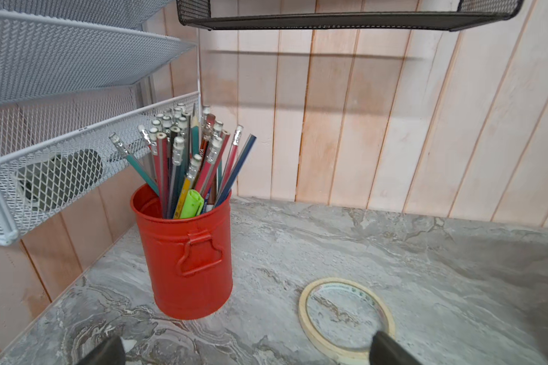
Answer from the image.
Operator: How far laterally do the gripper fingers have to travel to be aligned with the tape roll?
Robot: Right by 9.5 cm.
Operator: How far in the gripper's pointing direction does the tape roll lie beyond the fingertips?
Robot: 7.5 cm.
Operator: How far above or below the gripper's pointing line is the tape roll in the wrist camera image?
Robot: Down by 12.4 cm.
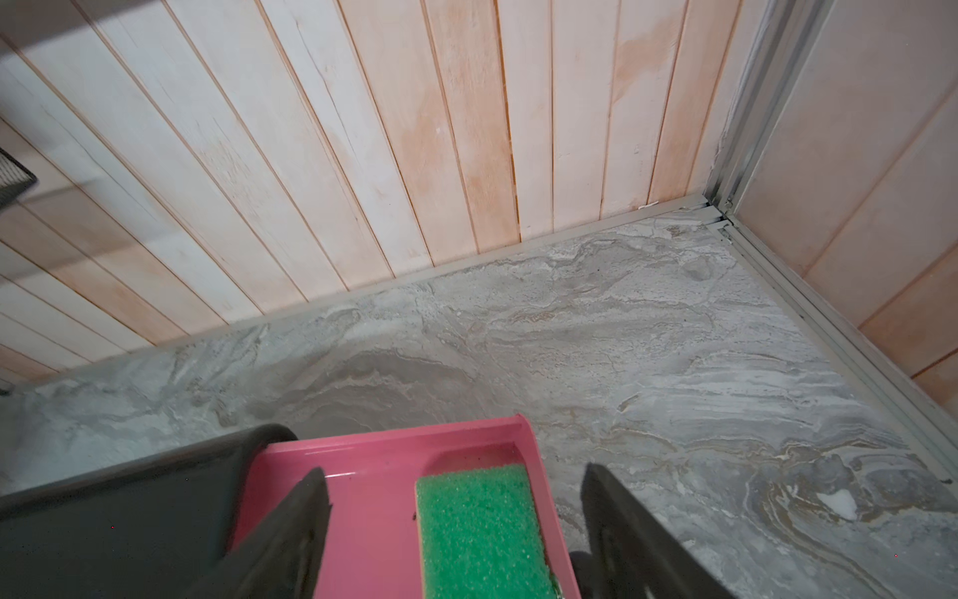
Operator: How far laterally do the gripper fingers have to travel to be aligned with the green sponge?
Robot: Right by 1.2 cm.
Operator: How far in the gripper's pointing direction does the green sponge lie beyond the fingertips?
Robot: 4.1 cm.
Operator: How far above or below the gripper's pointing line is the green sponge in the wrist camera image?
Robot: Down by 10.9 cm.
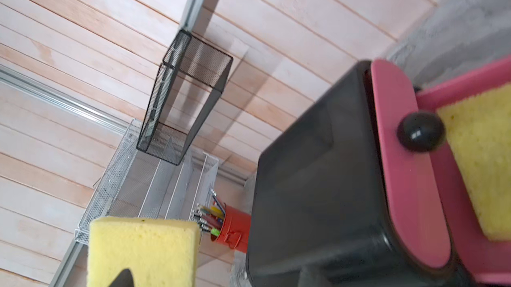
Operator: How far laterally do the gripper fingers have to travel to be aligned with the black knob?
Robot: Right by 15.0 cm.
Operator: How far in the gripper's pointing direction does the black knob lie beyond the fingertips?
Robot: 12.1 cm.
